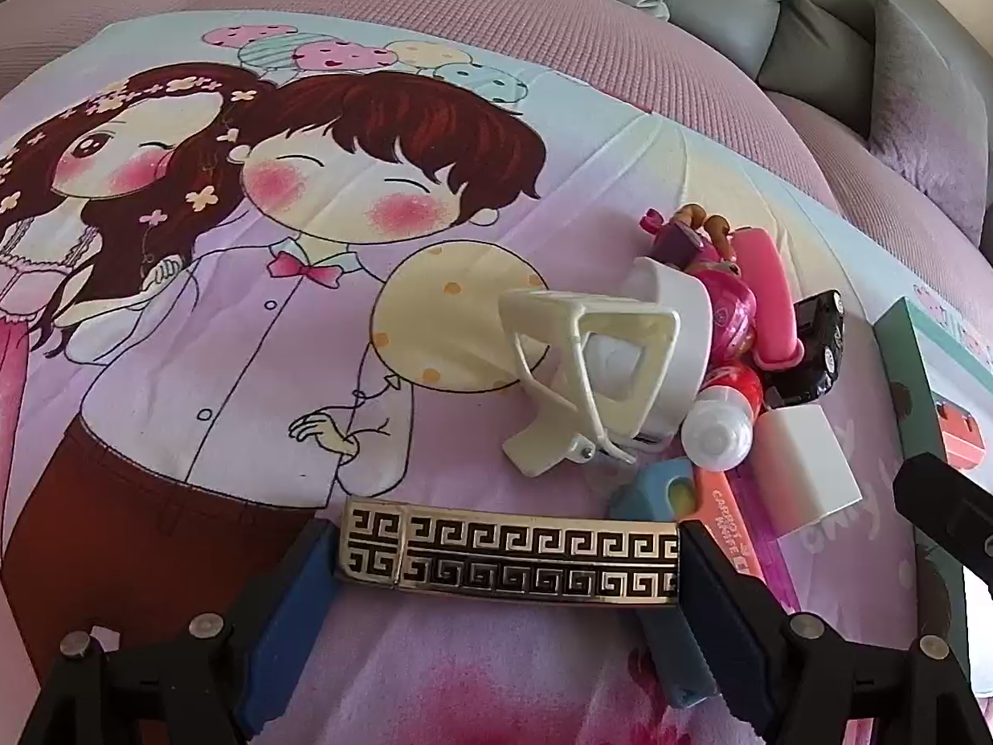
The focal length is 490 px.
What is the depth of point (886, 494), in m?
0.180
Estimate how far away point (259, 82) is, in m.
0.195
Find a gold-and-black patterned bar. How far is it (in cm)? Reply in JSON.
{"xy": [512, 555], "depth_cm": 10.3}
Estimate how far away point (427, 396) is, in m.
0.143
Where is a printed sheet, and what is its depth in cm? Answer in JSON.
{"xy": [199, 342], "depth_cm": 12.9}
